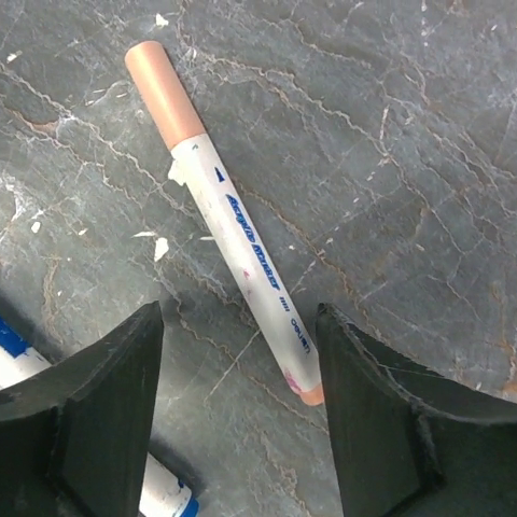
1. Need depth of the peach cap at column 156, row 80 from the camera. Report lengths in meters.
0.137 meters
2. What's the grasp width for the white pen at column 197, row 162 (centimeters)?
1.2 centimeters
